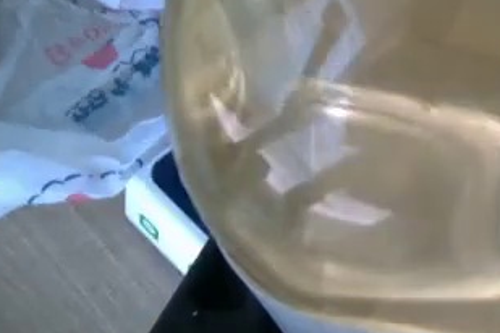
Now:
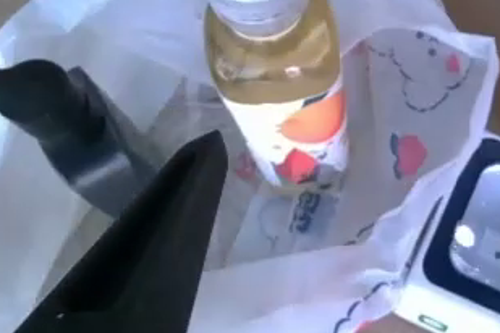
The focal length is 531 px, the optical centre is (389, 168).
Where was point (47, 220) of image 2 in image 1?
out of view
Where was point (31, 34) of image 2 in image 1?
out of view
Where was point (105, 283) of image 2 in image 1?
on the gripper
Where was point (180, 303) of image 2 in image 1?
on the gripper
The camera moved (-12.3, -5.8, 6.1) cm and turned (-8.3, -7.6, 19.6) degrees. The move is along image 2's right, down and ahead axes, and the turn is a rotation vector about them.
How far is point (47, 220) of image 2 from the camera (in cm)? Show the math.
Same point in image 1: out of view, so can't triangulate
Estimated depth ≈ 32.1 cm
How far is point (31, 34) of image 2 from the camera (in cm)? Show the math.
Same point in image 1: out of view, so can't triangulate
Estimated depth ≈ 29.5 cm
